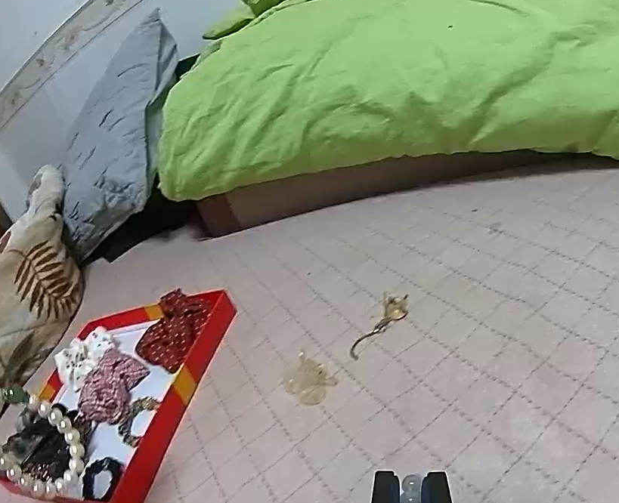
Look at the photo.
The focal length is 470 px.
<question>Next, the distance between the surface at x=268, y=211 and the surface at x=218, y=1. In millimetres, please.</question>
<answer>I get 512 mm.</answer>
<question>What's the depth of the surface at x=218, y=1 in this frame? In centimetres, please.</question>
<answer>Maybe 87.2 cm.</answer>
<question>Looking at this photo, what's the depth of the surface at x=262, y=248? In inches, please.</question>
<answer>25.2 in or so.</answer>
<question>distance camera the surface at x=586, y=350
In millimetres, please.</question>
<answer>Its depth is about 271 mm.</answer>
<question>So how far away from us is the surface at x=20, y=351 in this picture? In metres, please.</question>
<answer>Maybe 0.654 m.</answer>
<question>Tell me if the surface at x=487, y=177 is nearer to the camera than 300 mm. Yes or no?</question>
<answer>no</answer>
